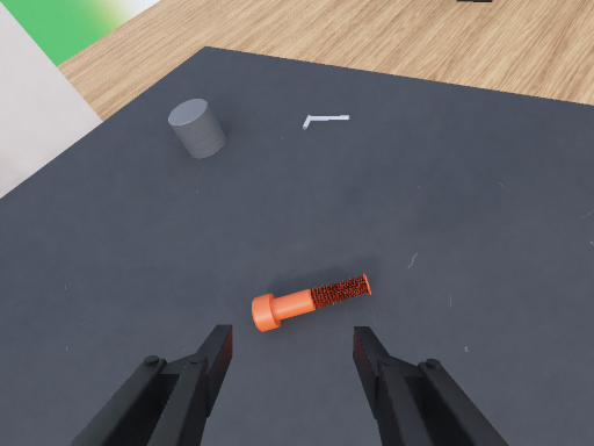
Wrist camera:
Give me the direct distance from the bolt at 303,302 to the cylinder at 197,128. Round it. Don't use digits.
Twenty-four centimetres.
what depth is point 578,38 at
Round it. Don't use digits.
One hundred sixty-two centimetres.
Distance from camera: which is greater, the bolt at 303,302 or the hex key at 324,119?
The hex key.
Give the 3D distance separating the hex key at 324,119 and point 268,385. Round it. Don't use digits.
Twenty-eight centimetres.
